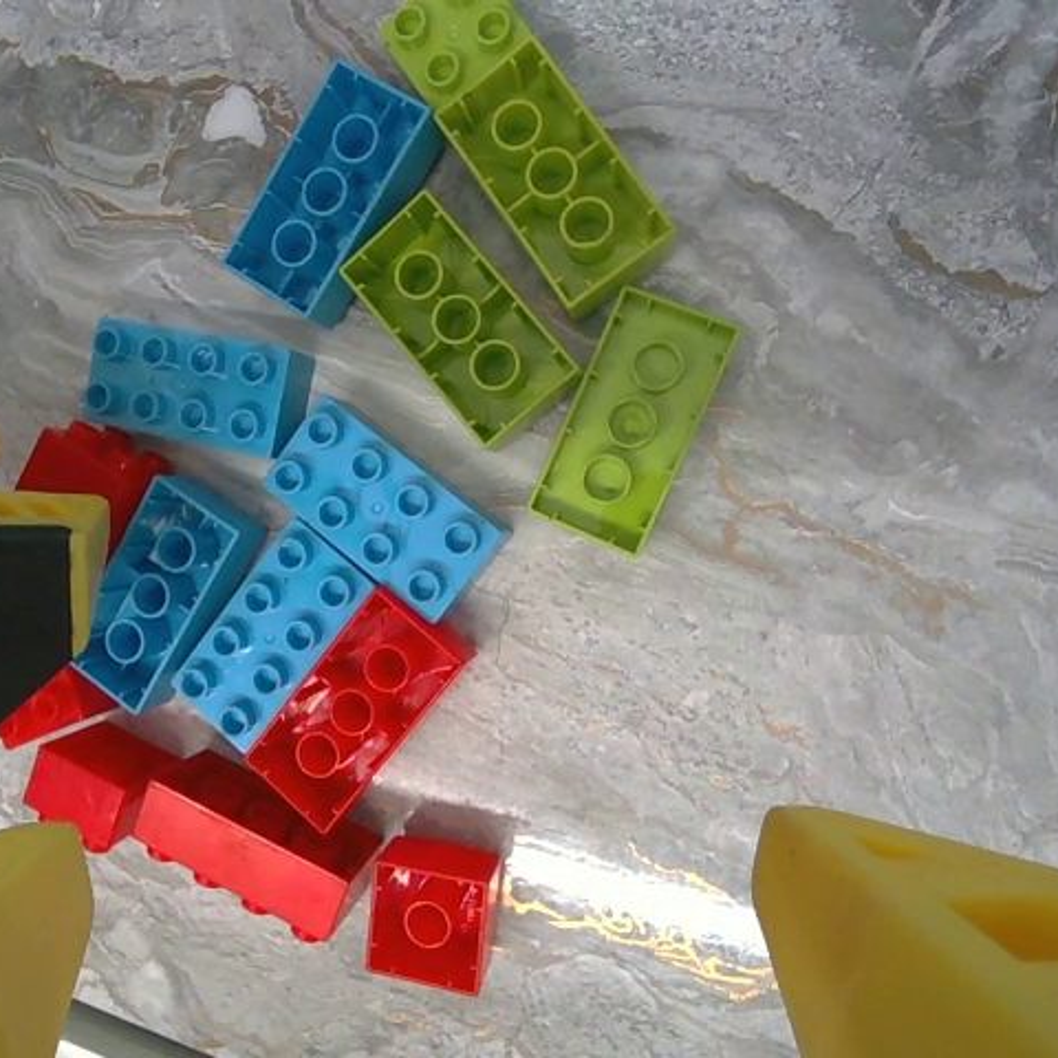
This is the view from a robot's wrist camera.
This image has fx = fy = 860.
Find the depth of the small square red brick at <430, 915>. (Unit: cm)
About 22.9 cm
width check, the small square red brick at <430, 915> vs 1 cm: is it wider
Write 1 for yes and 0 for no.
1
